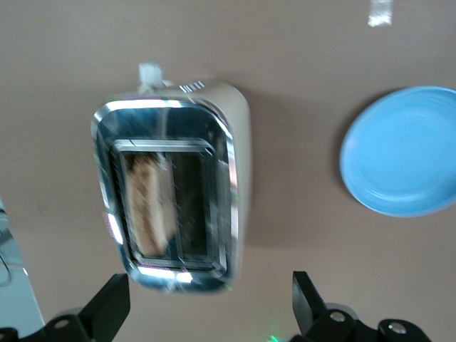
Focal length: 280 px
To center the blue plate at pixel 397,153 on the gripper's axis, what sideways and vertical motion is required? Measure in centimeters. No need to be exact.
right by 27 cm and up by 7 cm
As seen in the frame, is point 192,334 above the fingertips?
no
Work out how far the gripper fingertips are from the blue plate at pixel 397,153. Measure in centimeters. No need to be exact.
38 cm
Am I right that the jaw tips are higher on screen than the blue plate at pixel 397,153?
no
